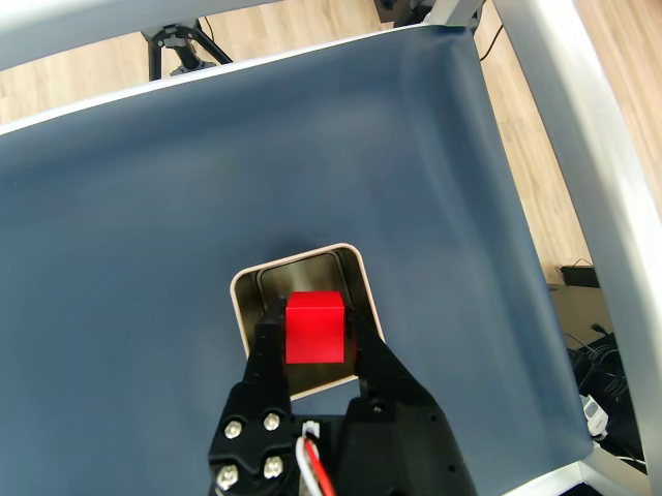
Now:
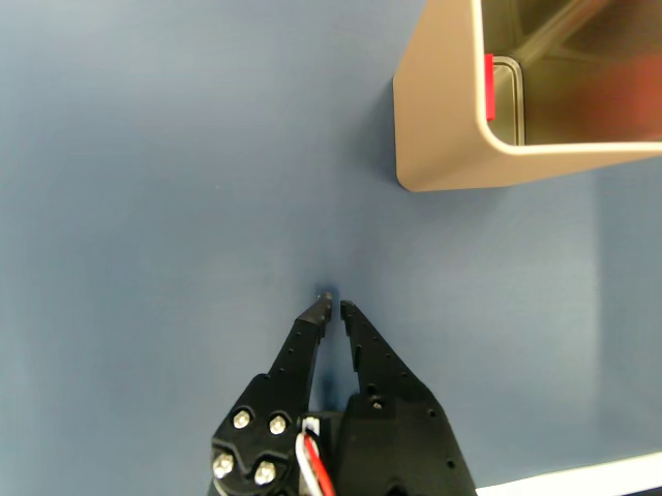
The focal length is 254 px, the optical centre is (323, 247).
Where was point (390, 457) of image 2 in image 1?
on the gripper
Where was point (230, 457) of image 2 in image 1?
on the gripper
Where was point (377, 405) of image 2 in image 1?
on the gripper
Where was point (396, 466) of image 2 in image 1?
on the gripper
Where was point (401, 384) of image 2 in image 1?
on the gripper
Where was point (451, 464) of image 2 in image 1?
on the gripper
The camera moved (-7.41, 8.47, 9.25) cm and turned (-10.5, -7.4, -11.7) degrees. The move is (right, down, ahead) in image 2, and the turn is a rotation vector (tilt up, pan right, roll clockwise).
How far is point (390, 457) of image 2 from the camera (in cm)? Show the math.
In image 1: it moves with the camera, so can't triangulate
Depth ≈ 6.5 cm
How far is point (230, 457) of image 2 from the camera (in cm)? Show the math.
In image 1: it moves with the camera, so can't triangulate
Depth ≈ 6.8 cm
